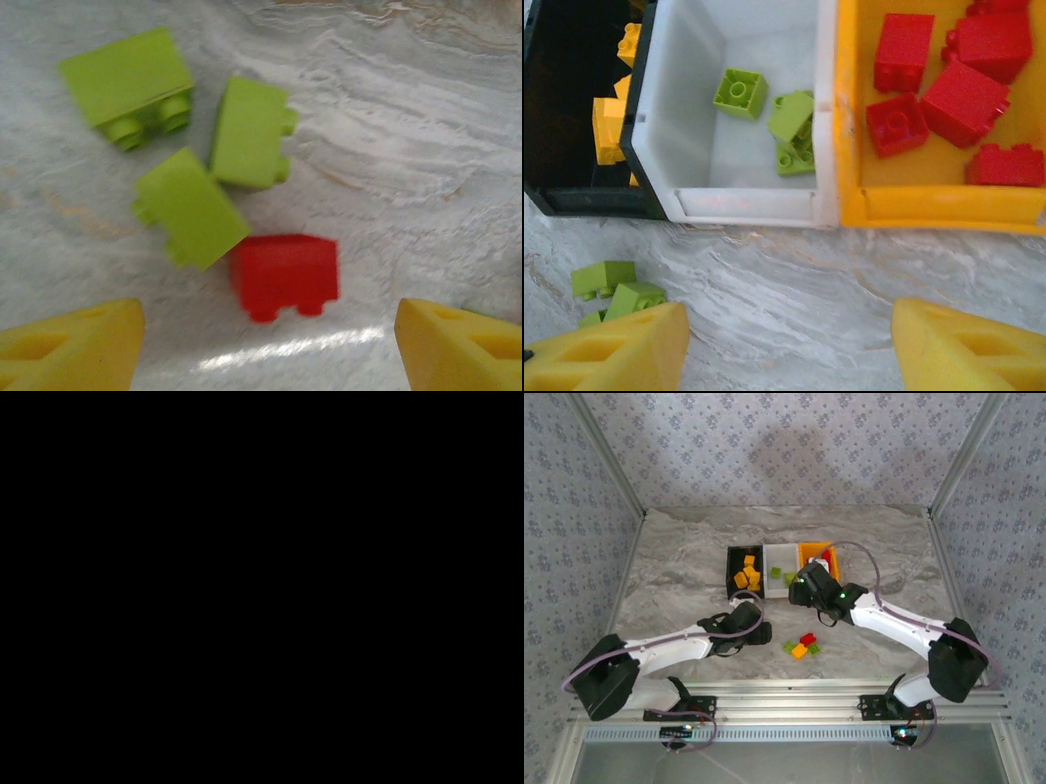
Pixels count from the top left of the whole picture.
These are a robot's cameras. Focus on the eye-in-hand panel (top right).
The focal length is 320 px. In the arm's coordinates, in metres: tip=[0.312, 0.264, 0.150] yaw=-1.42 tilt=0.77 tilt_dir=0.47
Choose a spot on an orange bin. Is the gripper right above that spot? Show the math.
Orange bin: pixel (932, 209)
Spot straight below the gripper: (846, 298)
Offset right in the image ≈ 0.056 m
Offset up in the image ≈ 0.048 m
Image right, in the arm's axes = (cos(yaw), sin(yaw)) = (cos(-1.42), sin(-1.42)) = (0.150, -0.989)
Image up, in the arm's axes = (-sin(yaw), cos(yaw)) = (0.989, 0.150)
Move = offset right * image right + offset up * image up = 0.056 * (0.150, -0.989) + 0.048 * (0.989, 0.150) = (0.056, -0.048) m
Target = tip + move = (0.312, 0.264) + (0.056, -0.048) = (0.368, 0.216) m
Distance to move = sqrt(0.056^2 + (-0.048)^2) = 0.074 m
Lined up (within 0.02 m)? 0.074 >= 0.02, so no
